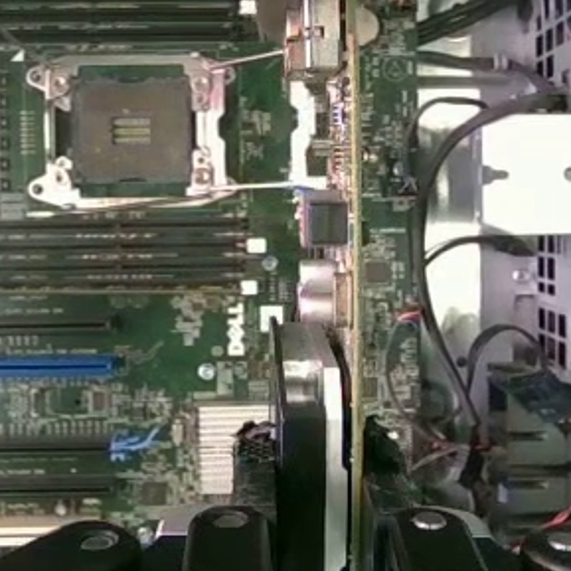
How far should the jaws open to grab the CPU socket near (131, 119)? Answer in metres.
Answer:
approx. 0.086 m
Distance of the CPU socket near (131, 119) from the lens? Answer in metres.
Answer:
approx. 0.386 m
